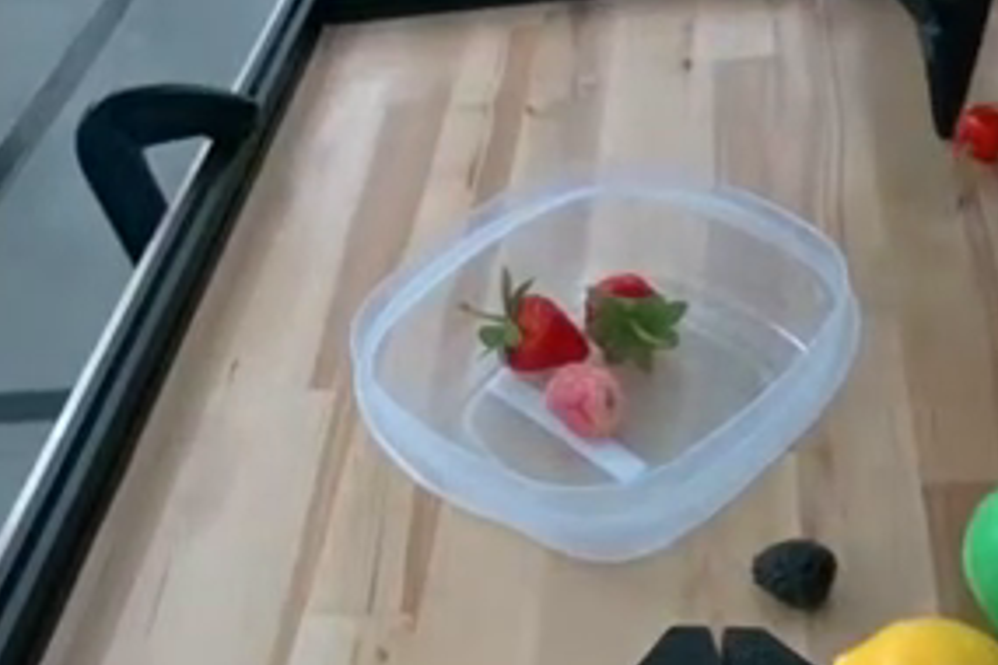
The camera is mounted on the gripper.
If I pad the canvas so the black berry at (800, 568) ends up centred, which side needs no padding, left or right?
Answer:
left
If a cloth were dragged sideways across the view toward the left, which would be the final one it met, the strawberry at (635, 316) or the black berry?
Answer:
the strawberry
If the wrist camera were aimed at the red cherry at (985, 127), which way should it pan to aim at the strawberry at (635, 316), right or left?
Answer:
left
